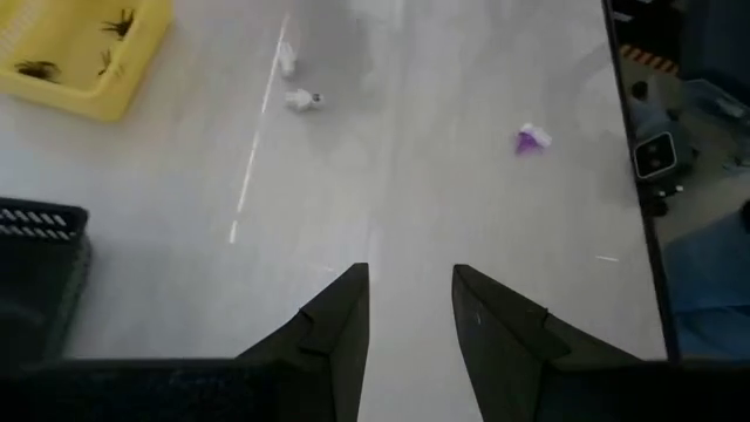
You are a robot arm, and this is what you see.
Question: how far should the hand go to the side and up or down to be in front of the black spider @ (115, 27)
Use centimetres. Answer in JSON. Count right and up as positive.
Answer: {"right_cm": -24.2, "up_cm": 9.8}

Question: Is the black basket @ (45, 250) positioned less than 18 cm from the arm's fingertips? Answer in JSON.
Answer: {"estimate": false}

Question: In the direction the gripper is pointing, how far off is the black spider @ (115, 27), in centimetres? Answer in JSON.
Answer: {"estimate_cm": 26.9}

